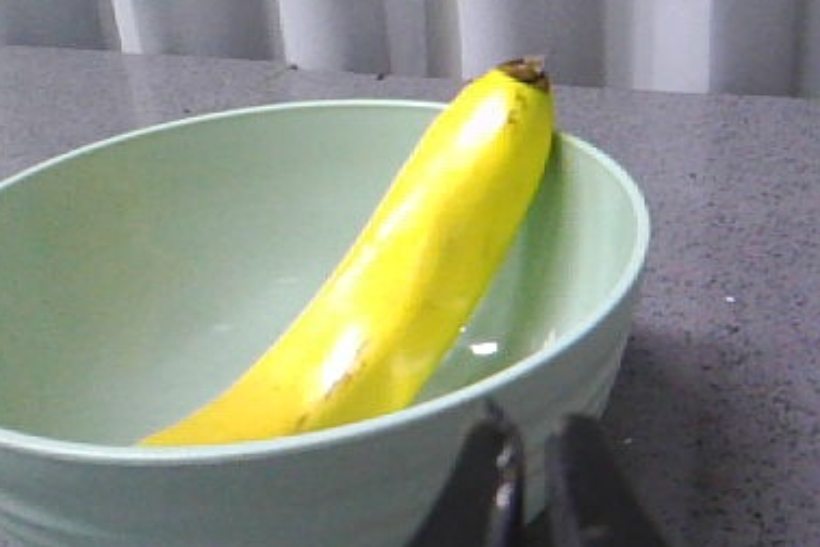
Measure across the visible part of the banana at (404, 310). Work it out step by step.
Real size ≈ 4.3 cm
Edges: (345, 255), (449, 351)
Size in pixels = √((449 - 345)² + (351 - 255)²) = 142 px
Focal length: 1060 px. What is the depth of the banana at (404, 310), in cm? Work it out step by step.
Distance = focal length · real size / size in pixels = 1060 · 4.3 / 142 = 32.1 cm
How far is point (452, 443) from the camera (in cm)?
22.0
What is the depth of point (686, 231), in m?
0.489
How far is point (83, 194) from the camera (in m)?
0.342
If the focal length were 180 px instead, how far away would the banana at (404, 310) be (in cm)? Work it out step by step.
Distance = focal length · real size / size in pixels = 180 · 4.3 / 142 = 5.5 cm
